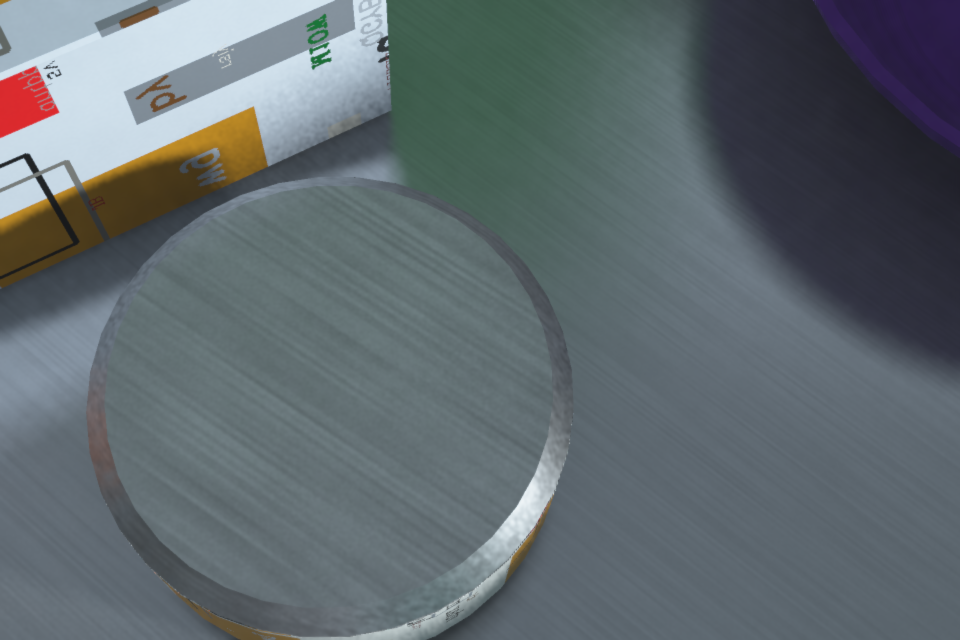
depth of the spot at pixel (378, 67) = 26.7 centimetres
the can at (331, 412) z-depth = 22.2 centimetres
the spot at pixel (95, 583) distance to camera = 24.4 centimetres
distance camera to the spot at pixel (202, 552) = 21.2 centimetres
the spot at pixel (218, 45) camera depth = 23.3 centimetres
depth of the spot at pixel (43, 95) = 22.0 centimetres
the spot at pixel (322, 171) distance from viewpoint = 27.9 centimetres
